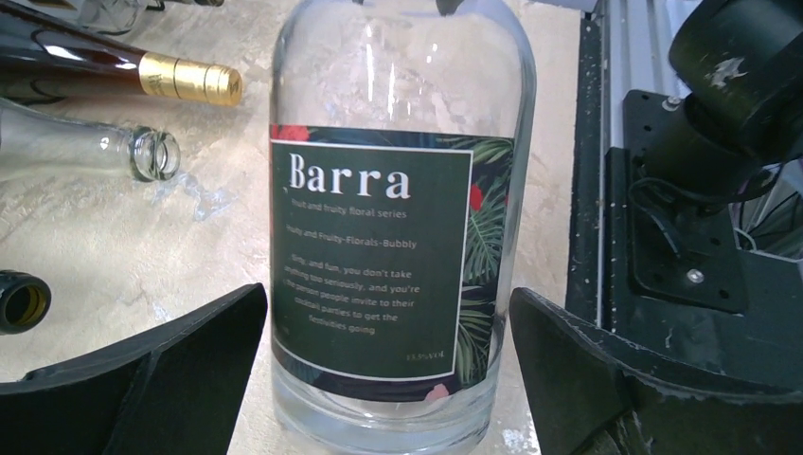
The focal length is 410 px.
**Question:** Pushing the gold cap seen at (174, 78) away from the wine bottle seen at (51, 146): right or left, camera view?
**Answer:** right

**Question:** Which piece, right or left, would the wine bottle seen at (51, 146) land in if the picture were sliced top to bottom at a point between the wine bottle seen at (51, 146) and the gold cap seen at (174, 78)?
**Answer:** left

